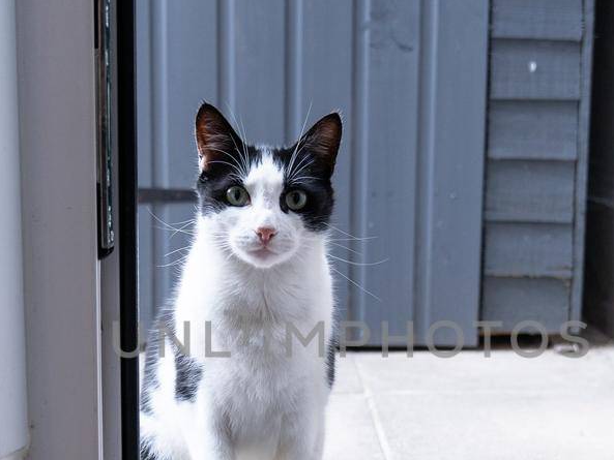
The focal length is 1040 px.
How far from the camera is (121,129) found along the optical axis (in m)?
1.09

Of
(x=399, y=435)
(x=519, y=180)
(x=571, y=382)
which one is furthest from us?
(x=519, y=180)

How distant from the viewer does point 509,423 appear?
7.80 ft

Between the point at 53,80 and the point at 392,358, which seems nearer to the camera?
the point at 53,80

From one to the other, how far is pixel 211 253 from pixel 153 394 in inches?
11.2

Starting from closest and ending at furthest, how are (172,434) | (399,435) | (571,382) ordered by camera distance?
(172,434), (399,435), (571,382)

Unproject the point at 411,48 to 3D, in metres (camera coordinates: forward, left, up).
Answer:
(3.26, -0.32, 0.55)

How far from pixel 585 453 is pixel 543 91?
145 cm

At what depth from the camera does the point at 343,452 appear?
2.19 metres

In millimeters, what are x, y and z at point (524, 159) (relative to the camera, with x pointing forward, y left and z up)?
(3296, -685, 218)

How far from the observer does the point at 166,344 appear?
173cm

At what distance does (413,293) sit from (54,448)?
237 centimetres

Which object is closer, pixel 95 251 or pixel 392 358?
pixel 95 251

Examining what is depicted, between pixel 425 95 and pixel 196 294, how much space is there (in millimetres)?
1812

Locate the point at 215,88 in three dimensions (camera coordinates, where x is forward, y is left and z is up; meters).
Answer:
(3.27, 0.28, 0.43)

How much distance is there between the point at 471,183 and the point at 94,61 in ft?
7.87

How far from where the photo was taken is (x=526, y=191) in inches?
130

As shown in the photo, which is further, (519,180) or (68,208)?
(519,180)

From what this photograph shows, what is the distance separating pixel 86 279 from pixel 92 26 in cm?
24

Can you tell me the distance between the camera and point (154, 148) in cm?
328

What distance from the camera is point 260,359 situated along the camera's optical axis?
59.8 inches

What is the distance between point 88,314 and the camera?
101 centimetres

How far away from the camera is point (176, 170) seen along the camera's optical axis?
10.6ft
